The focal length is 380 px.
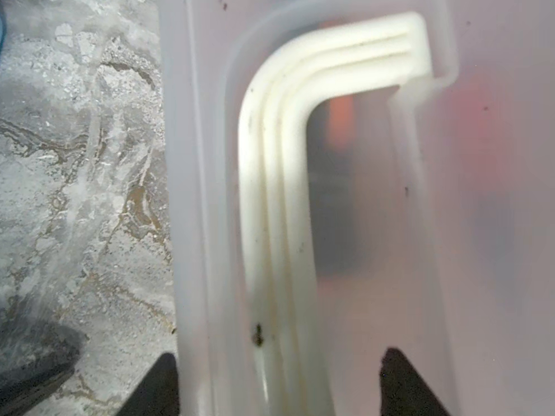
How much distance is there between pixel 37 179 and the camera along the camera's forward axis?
0.229m

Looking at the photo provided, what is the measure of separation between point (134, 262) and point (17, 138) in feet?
0.341

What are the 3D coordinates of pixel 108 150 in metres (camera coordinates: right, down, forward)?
(-0.102, -0.033, 0.227)

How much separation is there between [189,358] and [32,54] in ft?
0.709

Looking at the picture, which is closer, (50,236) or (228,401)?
(228,401)

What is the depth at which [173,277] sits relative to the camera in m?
0.221

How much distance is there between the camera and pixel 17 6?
23.5 centimetres

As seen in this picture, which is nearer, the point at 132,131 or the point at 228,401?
the point at 228,401

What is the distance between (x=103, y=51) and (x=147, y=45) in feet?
0.093

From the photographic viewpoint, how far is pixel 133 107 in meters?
0.227

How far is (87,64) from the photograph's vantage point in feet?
0.756

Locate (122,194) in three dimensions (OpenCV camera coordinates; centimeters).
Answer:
(-9.2, -0.9, 22.6)

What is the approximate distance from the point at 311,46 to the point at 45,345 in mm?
220

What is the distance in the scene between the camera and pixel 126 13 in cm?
22.9

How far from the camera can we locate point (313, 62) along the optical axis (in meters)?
0.101

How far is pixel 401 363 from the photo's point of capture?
90 millimetres
